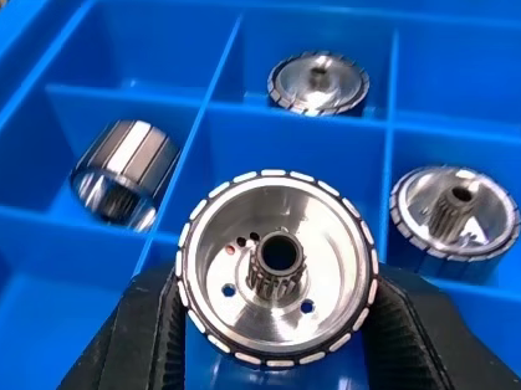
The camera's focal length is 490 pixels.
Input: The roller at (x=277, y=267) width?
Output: Roughly 0.037 metres.
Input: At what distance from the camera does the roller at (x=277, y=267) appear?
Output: Roughly 0.095 metres.
